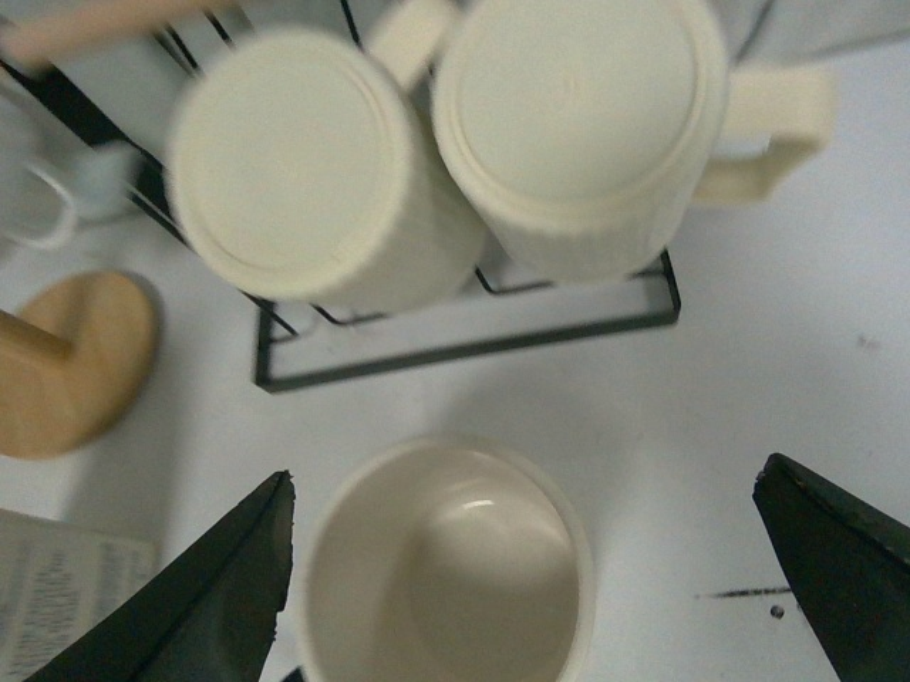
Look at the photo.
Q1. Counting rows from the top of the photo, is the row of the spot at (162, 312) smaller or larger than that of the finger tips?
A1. The row number is smaller for the spot at (162, 312).

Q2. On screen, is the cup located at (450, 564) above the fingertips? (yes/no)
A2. No.

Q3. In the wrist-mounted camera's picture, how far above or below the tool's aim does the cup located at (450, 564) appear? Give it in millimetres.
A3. Just 143 mm down.

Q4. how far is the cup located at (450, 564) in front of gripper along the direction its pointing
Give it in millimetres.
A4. I'd say 96 mm.

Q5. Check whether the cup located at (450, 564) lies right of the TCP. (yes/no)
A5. No.

